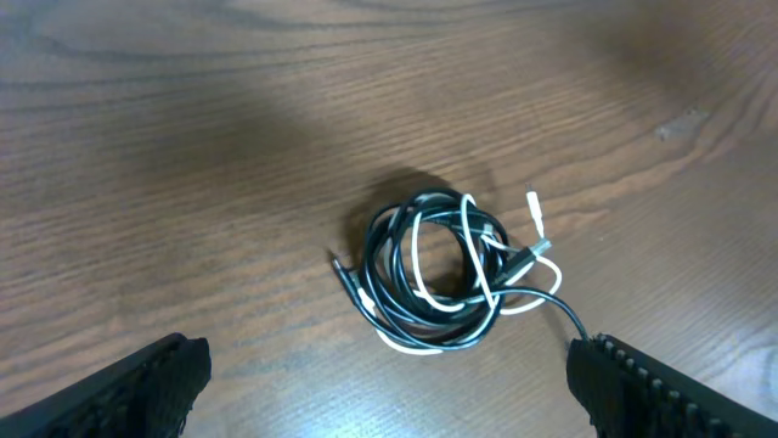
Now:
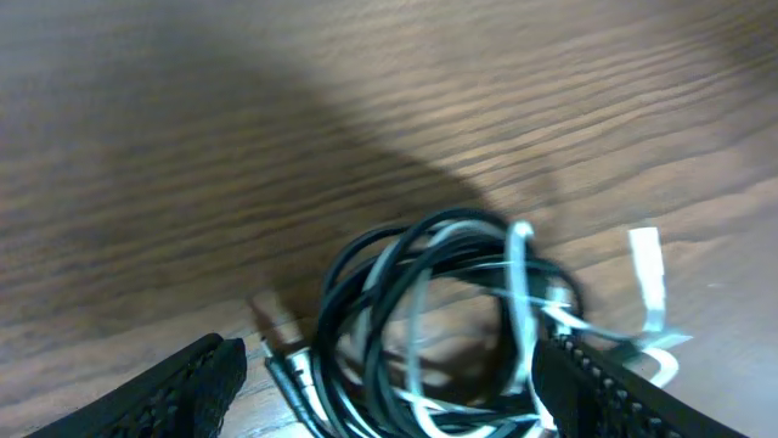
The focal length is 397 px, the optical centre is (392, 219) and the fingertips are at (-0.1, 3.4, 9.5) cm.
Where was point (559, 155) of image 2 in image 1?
[495, 161]
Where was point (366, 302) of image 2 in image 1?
[389, 235]
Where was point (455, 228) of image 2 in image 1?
[430, 196]
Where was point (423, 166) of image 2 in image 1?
[413, 170]
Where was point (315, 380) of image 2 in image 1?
[365, 284]
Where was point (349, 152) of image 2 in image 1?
[370, 163]
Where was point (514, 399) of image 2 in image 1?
[475, 290]
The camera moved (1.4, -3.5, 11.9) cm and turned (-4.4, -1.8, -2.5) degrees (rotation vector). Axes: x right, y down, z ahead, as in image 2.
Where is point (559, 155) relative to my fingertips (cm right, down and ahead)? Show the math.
Same point in image 1: (495, 161)
Lens distortion: small
Without the rotation = (495, 161) rotated by (4.4, 1.8, 2.5) degrees = (513, 134)
Shift in x = 513 - 559 = -46 px
Pixels from centre = 513 - 392 = 121 px
Depth = (focal length · move right - pixels from centre · move ahead) / shift = (397 · 1.4 - 121 · 11.9) / (-46) = (555.8 - 1439.9) / (-46) = -884.1 / (-46) = 19.2 cm
Right of the camera = (x - centre x) · depth / focal length = (559 - 392) · 19.2 / 397 = 8.1 cm
Down from the camera = (y - centre y) · depth / focal length = (155 - 219) · 19.2 / 397 = -3.1 cm
From the fingertips = (right, down, depth) - fingertips = (8.1, -3.1, 19.2) - (-0.1, 3.4, 9.5) = (8.2, -6.5, 9.7) cm
Between the fingers? no
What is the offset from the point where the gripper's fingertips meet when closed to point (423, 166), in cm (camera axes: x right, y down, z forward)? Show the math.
Same point in image 1: (413, 170)
Lens distortion: small
Without the rotation = (413, 170) rotated by (4.4, 1.8, 2.5) degrees = (429, 140)
Shift in y = 140 - 166 = -26 px
Pixels from centre = 140 - 219 = -79 px
Depth = (focal length · move down - pixels from centre · move ahead) / shift = (397 · (-3.5) - (-79) · 11.9) / (-26) = (-1389.5 - (-940.1)) / (-26) = -449.4 / (-26) = 17.3 cm
Right of the camera = (x - centre x) · depth / focal length = (423 - 392) · 17.3 / 397 = 1.4 cm
Down from the camera = (y - centre y) · depth / focal length = (166 - 219) · 17.3 / 397 = -2.3 cm
From the fingertips = (right, down, depth) - fingertips = (1.4, -2.3, 17.3) - (-0.1, 3.4, 9.5) = (1.5, -5.7, 7.8) cm
Between the fingers? no
